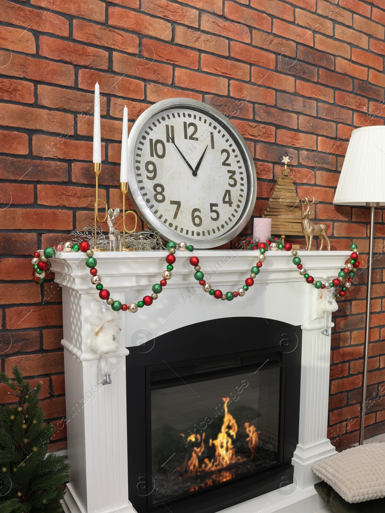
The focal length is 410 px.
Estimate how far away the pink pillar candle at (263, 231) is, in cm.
166.2
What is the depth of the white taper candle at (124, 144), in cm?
129.7
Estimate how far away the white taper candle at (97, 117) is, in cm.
125.1
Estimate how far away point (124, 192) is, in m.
1.304
